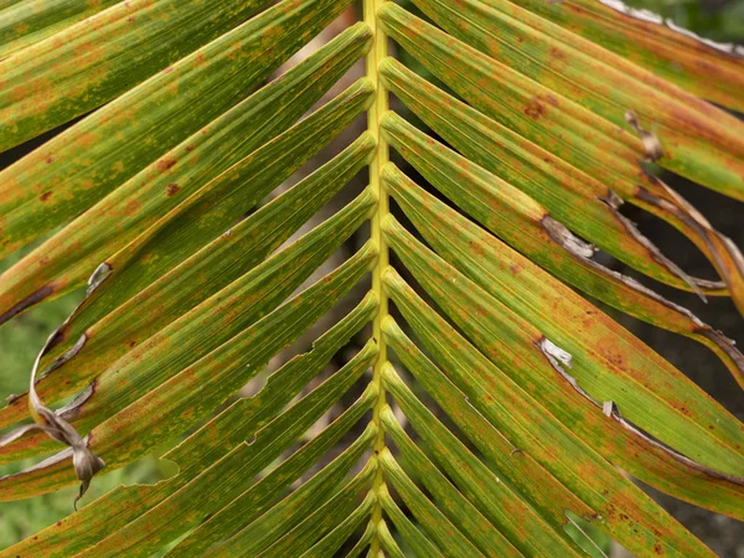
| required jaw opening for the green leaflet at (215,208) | 37 mm |
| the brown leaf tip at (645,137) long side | 40 mm |
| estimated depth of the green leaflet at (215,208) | 865 mm |
